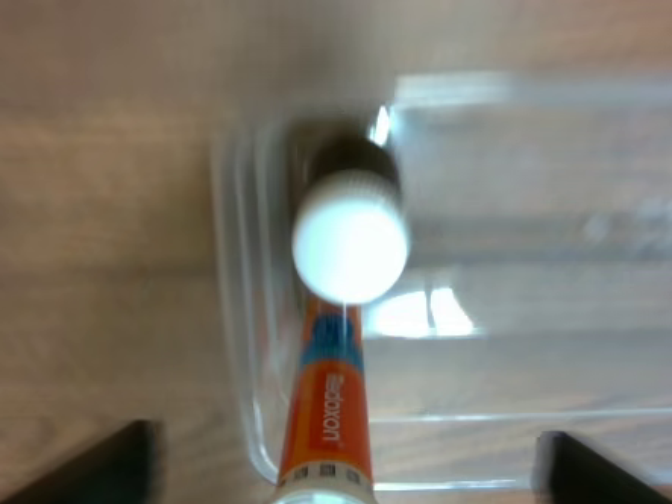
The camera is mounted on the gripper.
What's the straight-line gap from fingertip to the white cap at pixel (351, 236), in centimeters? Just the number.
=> 4.8
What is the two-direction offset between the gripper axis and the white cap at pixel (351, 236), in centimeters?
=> right by 0.2; up by 2.9
